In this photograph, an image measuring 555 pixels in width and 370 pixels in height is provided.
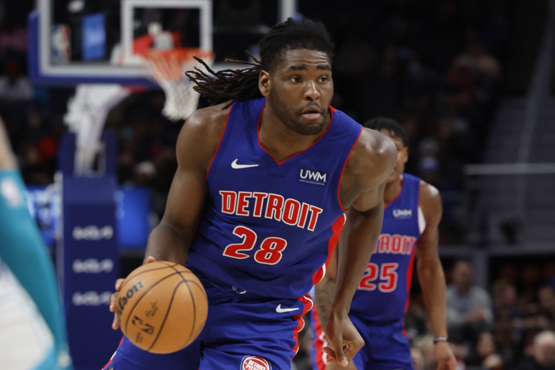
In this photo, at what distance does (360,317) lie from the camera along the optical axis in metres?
8.87

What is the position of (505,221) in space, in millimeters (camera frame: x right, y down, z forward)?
(3159, 499, 21750)

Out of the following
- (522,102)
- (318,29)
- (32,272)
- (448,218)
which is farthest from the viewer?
(522,102)

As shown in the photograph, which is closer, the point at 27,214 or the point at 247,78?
the point at 27,214

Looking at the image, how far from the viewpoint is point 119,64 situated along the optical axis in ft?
49.0

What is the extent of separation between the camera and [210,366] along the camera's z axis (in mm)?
6328

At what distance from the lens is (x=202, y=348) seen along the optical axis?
6512 mm

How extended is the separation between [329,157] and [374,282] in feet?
8.07

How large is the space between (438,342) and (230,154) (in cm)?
297

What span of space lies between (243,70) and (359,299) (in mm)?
2265

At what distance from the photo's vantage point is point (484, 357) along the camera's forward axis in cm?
1531

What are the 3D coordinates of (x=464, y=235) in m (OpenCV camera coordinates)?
(2.52, 0.68, 21.14)

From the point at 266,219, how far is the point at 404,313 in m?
2.91

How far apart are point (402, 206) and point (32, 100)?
16.4m

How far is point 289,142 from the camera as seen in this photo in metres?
6.43

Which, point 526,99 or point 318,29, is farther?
point 526,99

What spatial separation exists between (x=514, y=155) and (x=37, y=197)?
9271 millimetres

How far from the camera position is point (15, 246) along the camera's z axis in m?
3.52

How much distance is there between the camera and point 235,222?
21.2 feet

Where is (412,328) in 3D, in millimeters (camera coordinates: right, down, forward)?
(1396, 1492, 16266)

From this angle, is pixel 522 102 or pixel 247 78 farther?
pixel 522 102

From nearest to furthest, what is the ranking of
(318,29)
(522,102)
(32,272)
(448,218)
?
(32,272) < (318,29) < (448,218) < (522,102)

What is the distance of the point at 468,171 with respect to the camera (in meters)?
21.9
